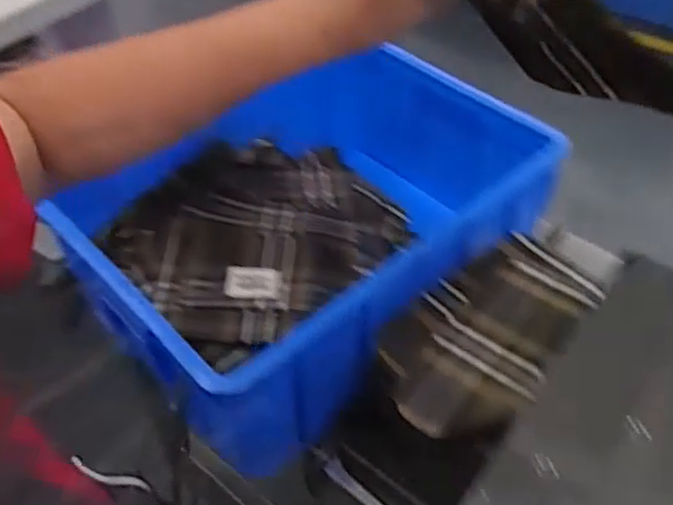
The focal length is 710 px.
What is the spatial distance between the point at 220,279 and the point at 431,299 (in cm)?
28.8

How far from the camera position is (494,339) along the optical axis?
2.255 feet

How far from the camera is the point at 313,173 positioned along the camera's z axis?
100.9 centimetres

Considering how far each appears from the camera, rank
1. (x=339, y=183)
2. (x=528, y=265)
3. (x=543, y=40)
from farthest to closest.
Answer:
(x=339, y=183) > (x=528, y=265) > (x=543, y=40)

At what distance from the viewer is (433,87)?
0.94 m

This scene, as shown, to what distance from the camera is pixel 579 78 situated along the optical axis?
20.59 inches

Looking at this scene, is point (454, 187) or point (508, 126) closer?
point (508, 126)

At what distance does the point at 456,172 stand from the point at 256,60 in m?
0.57

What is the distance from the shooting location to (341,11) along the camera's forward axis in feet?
1.49

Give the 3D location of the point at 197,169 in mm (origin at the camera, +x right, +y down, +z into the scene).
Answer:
(-176, -104, 892)

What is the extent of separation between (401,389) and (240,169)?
41.3 cm

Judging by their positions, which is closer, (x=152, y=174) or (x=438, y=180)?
(x=152, y=174)

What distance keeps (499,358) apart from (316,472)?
257 millimetres

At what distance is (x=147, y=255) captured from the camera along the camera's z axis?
34.64 inches

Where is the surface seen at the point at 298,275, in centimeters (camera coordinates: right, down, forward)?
(-4.8, 2.9, 87.5)

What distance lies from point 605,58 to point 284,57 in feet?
0.70

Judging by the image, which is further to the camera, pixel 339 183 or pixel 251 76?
pixel 339 183

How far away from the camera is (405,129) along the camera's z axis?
3.308 feet

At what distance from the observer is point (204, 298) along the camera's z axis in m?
0.86

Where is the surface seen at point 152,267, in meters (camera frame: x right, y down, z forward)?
(-0.230, 0.019, 0.881)

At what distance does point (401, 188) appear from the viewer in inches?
41.94

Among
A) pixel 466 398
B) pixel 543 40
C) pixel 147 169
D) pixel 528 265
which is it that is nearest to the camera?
pixel 543 40

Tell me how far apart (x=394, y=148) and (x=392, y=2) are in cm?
58.8
